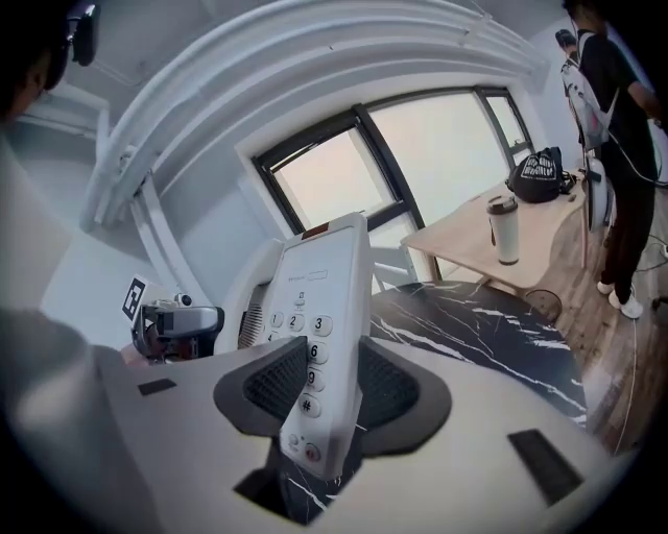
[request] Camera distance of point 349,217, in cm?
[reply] 13.8 cm
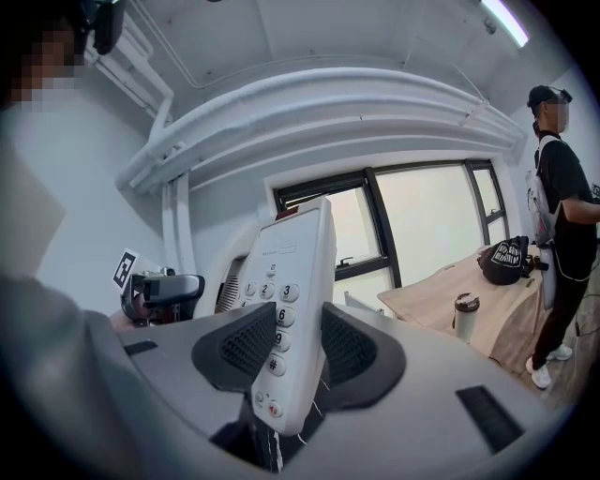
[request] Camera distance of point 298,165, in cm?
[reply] 101.4 cm
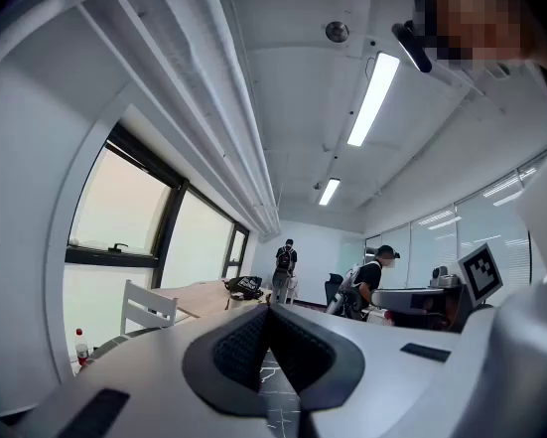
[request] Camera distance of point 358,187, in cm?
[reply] 361.5 cm
